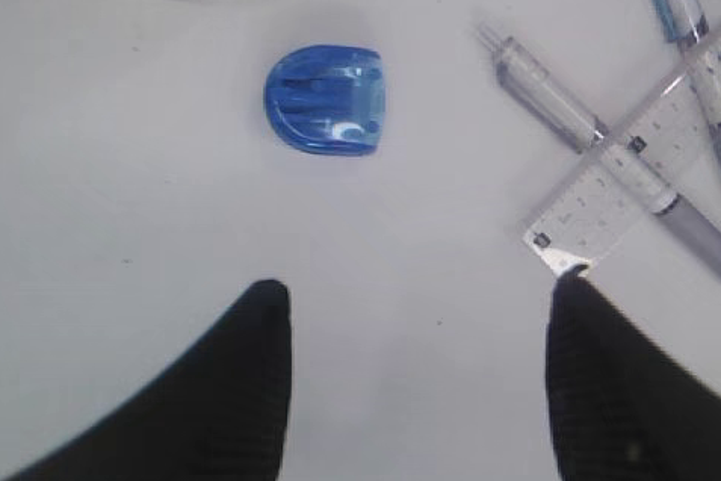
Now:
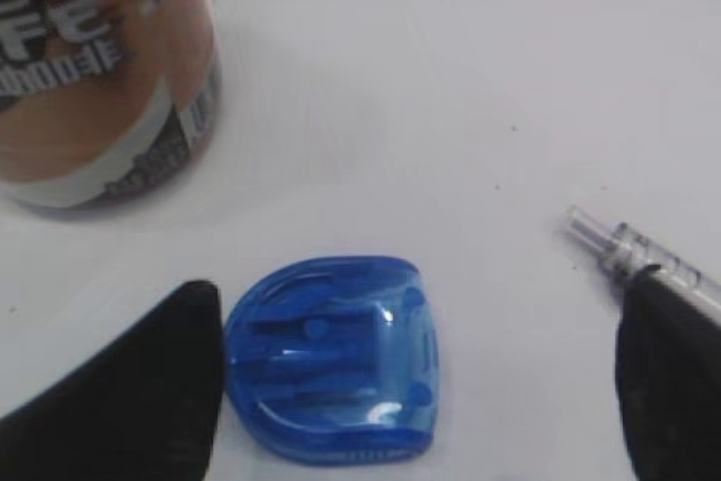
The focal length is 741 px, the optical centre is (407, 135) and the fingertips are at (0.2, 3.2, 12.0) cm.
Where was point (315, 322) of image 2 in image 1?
[317, 82]
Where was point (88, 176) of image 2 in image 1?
out of view
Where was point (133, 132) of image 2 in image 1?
out of view
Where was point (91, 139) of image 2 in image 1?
out of view
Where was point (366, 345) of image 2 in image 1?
[345, 97]
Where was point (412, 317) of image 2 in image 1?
[372, 85]
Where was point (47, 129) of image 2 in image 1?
out of view
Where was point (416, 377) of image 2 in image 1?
[371, 117]
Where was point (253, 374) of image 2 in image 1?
[281, 106]
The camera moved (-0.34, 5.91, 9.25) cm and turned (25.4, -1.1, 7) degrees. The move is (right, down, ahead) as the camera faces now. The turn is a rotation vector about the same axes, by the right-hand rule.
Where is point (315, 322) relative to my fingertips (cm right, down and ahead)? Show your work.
In image 1: (317, 82)
Lens distortion: small
Corrected for the turn = (317, 82) rotated by (-25.4, 1.1, -7) degrees = (341, 435)
Disparity in y = 435 - 322 = 113 px
Pixels from centre = 435 - 135 = 300 px
Depth = (focal length × move down - pixels from centre × move ahead) / disparity = (741 × 5.91 - 300 × 9.25) / 113 = (4379.31 - 2775) / 113 = 1604.31 / 113 = 14.2 cm
Right of the camera = (x - centre x) × depth / focal length = (315 - 407) × 14.2 / 741 = -1.8 cm
Down from the camera = (y - centre y) × depth / focal length = (322 - 135) × 14.2 / 741 = 3.6 cm
Offset = (right, down, depth) - fingertips = (-1.8, 3.6, 14.2) - (0.2, 3.2, 12.0) = (-2.0, 0.4, 2.2) cm
If I closed now, would that point be between the fingertips? no
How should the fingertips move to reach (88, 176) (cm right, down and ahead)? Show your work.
In image 1: out of view, so can't triangulate
Depth by eye ≈ 14.8 cm
Right of the camera = (x - centre x) × depth / focal length = (88 - 407) × 14.8 / 741 = -6.4 cm
Down from the camera = (y - centre y) × depth / focal length = (176 - 135) × 14.8 / 741 = 0.8 cm
Offset = (right, down, depth) - fingertips = (-6.4, 0.8, 14.8) - (0.2, 3.2, 12.0) = (-6.6, -2.4, 2.8) cm
If I closed now, would that point be between the fingertips? no
